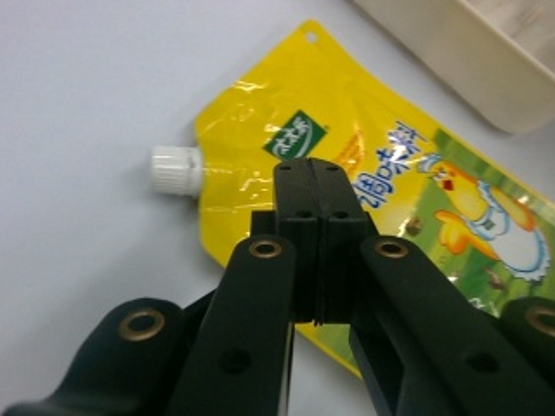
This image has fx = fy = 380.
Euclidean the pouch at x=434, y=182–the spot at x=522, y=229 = 0.050 metres
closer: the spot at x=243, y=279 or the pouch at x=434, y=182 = The spot at x=243, y=279
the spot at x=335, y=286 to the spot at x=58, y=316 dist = 0.114 metres
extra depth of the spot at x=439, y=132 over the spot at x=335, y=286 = 0.128 metres
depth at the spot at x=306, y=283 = 0.086 metres
